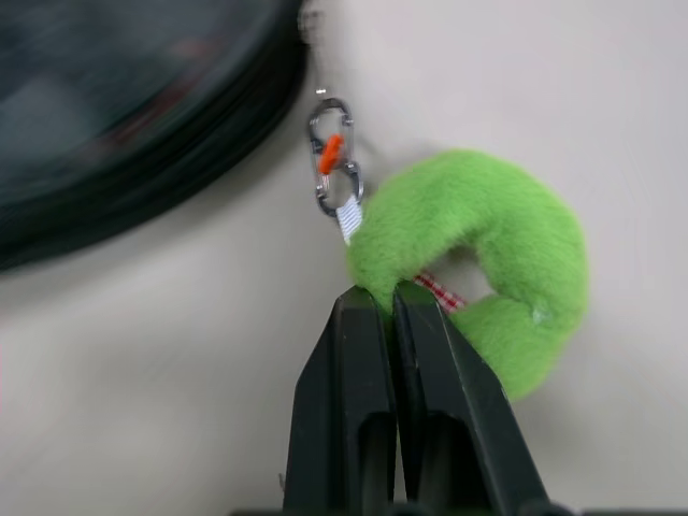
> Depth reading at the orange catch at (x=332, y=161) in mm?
Maybe 114 mm.
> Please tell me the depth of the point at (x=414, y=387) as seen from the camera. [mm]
It's roughly 65 mm from the lens.
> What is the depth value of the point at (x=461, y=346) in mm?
Maybe 71 mm.
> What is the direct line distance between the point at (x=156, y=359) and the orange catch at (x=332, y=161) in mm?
roughly 69 mm
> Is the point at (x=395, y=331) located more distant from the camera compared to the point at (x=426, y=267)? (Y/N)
N.
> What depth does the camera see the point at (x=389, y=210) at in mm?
It's roughly 96 mm from the lens.
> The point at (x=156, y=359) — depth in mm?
Somewhere near 109 mm.
